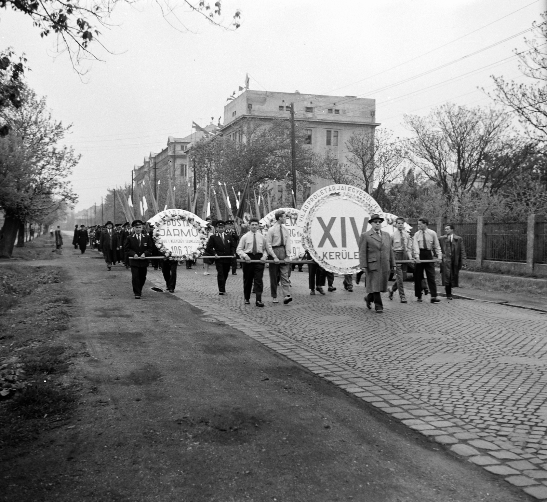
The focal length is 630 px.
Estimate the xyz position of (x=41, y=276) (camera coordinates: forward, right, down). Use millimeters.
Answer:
(20797, -7690, 843)

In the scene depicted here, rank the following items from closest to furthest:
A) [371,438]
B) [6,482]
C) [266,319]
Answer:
[6,482]
[371,438]
[266,319]

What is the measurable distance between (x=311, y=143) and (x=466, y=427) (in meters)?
69.1

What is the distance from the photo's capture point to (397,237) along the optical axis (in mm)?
14211

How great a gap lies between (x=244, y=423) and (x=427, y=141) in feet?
114

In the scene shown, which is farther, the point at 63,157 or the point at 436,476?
the point at 63,157

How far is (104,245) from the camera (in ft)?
87.4

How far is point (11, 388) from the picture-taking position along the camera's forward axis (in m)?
5.88

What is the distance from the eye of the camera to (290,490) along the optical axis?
3.78m

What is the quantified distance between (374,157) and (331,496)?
39.1 metres

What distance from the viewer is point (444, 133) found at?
1453 inches

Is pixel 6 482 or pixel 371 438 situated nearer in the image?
pixel 6 482

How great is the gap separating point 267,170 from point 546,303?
34.4m

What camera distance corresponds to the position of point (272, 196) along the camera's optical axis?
165 feet

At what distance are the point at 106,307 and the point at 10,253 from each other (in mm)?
23134

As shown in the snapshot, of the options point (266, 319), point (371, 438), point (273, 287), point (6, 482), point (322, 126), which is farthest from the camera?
point (322, 126)

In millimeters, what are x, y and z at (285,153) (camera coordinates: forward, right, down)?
(48812, 943, -7610)

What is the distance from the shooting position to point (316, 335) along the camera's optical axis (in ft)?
30.3

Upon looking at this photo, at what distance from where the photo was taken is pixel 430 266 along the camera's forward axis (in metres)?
13.6

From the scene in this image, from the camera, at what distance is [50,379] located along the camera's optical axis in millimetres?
6246

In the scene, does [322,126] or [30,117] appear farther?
[322,126]

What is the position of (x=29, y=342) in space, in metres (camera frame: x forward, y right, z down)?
(8.30, -3.22, 1.21)

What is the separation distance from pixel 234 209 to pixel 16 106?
35.5m
